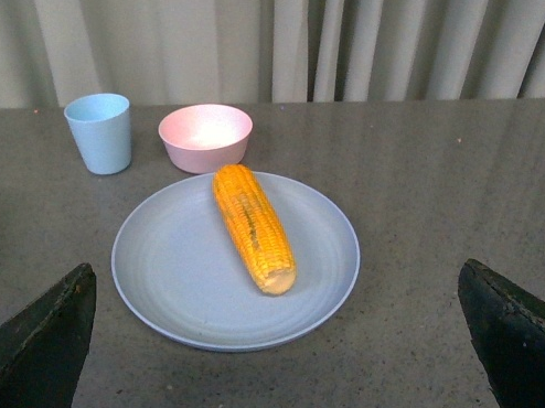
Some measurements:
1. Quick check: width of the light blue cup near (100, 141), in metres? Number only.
0.064
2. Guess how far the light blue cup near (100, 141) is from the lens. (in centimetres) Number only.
51.1
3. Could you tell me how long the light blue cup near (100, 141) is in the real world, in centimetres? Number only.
10.0
